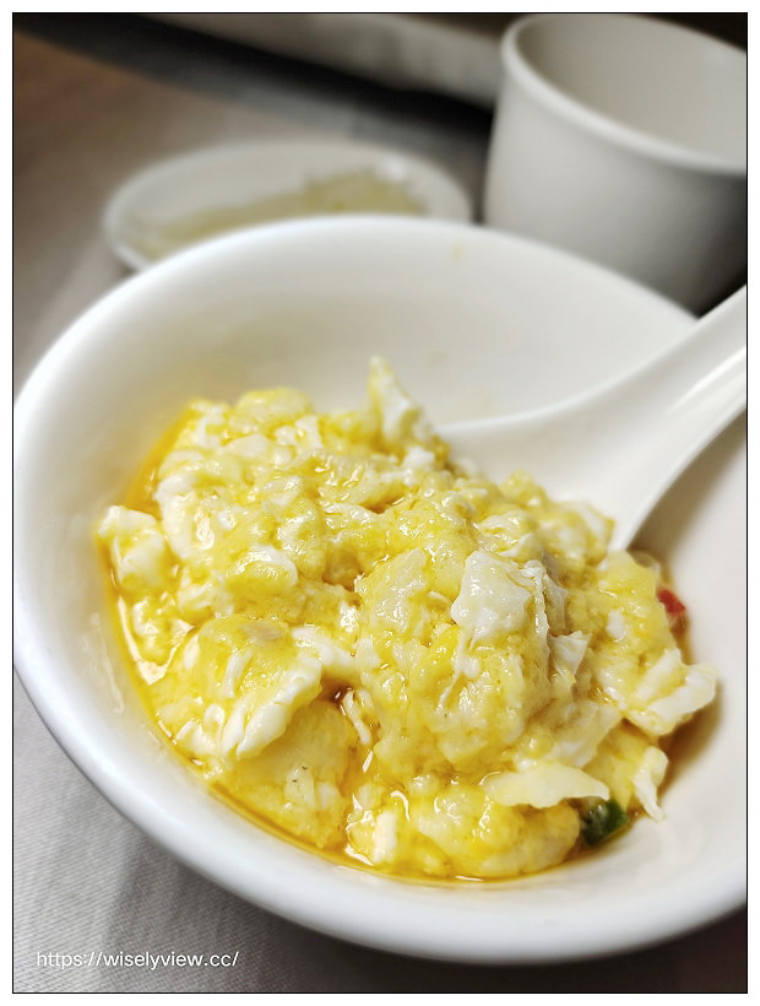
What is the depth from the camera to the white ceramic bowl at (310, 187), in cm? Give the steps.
Edge pixels: (101, 224), (449, 173)
Physical size across the view ≈ 10.0 cm
Apparent size = √((449 − 101)² + (224 − 173)²) = 352 px
Focal length ≈ 730 px
Depth = focal length × physical size ÷ apparent size = 730 × 10.0 ÷ 352 = 20.7 cm
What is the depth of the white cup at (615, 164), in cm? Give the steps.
Edge pixels: (682, 26), (682, 306)
Physical size across the view ≈ 7.4 cm
Apparent size = 306 − 26 = 280 px
Depth = focal length × physical size ÷ apparent size = 730 × 7.4 ÷ 280 = 19.3 cm
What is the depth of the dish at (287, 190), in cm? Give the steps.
Edge pixels: (101, 222), (447, 172)
Physical size across the view ≈ 9.9 cm
Apparent size = √((447 − 101)² + (222 − 172)²) = 350 px
Depth = focal length × physical size ÷ apparent size = 730 × 9.9 ÷ 350 = 20.6 cm
